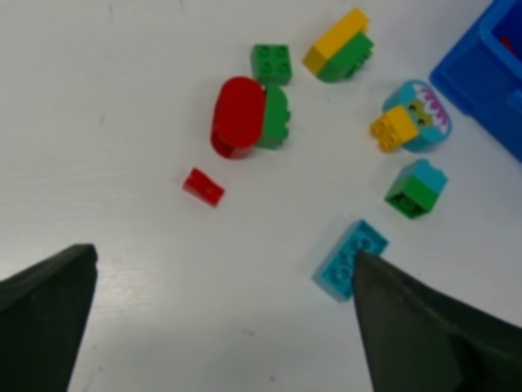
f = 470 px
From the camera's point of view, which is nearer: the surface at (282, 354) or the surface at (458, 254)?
the surface at (282, 354)
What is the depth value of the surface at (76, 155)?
37.6cm
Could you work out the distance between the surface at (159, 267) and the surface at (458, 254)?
27.2cm
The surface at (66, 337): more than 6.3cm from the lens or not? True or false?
true
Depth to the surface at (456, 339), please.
7.9cm
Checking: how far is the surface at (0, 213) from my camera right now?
35.1cm
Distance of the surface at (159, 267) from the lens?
37.1cm
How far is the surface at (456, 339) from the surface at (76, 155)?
35.3cm
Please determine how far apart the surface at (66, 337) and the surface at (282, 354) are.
27.9cm
